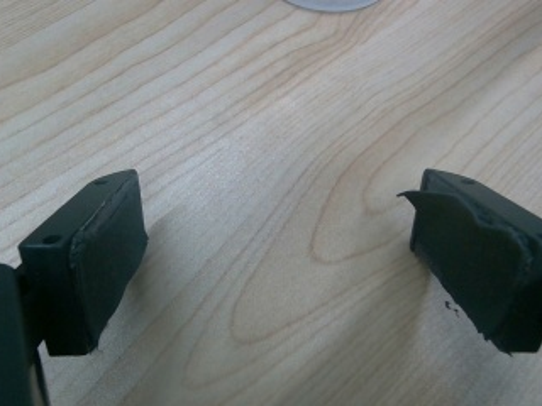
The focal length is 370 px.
Operator: Determine whether point column 315, row 318 or point column 510, row 78 is closer to the camera.
Robot: Pretty sure it's point column 315, row 318.
Operator: Depth to point column 498, row 170, please. I need it in centimeters.
Robot: 12.0 cm from the camera.
Operator: More than 6 cm between the camera and point column 46, row 212? True or false?
Robot: true
Operator: Let me know how far beyond point column 97, row 283 point column 185, row 271 sits along the viewing direction. I need it in centimeters.
Robot: My estimate is 3.3 cm.
